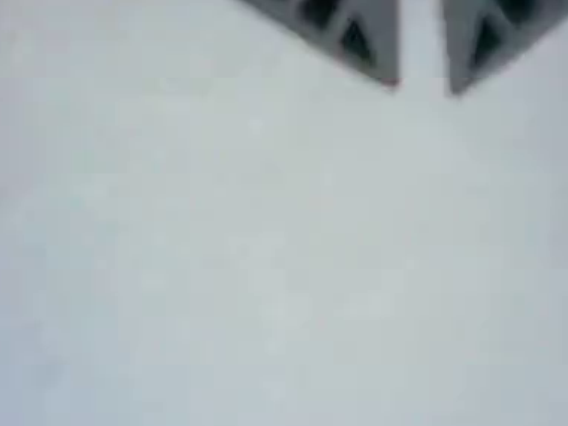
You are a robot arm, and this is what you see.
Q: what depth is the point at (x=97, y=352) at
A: 24.0 centimeters
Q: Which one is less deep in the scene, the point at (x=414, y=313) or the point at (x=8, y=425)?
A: the point at (x=8, y=425)
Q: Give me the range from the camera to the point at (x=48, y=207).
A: 24.4 centimeters
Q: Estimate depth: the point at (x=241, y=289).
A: 25.5 centimeters
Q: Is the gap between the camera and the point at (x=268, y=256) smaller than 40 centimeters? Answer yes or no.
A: yes
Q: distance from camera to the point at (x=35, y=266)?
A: 24.0 centimeters
